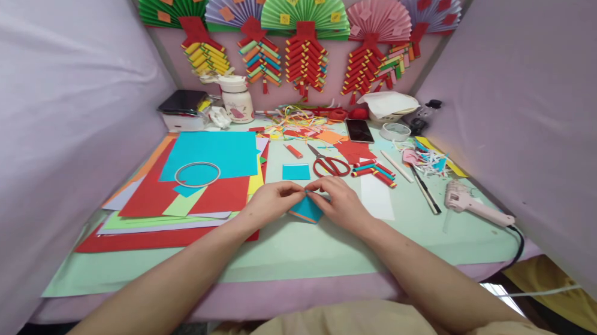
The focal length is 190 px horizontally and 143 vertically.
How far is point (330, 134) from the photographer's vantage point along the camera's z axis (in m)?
0.580

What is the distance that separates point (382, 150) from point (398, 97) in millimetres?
252

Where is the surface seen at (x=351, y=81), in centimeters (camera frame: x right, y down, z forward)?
(16.7, -35.7, 56.4)

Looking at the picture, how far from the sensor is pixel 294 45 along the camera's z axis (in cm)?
44.2

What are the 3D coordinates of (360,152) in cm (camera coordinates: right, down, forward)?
(17.2, -5.6, 52.4)

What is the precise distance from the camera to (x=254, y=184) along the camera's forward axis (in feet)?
1.370

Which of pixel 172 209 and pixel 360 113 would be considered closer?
pixel 172 209

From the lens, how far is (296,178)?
17.35 inches

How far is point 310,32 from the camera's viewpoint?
41.5 cm

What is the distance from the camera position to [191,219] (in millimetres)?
355

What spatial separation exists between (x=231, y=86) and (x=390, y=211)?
559mm

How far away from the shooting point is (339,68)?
0.532 metres

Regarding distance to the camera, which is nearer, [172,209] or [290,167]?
[172,209]

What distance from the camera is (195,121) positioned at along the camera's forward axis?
529 mm

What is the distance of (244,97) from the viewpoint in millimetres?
539

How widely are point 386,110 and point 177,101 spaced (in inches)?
25.87

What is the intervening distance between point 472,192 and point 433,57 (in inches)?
20.48

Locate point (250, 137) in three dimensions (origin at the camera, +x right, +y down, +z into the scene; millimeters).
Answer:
(-132, -112, 535)

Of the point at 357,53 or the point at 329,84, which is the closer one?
the point at 357,53

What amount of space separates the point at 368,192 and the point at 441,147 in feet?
1.049

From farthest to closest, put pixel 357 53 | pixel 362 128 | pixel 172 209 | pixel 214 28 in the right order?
pixel 362 128 > pixel 357 53 > pixel 214 28 > pixel 172 209

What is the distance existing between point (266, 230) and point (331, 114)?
49.9 centimetres

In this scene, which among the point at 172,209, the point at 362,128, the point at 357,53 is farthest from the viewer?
the point at 362,128
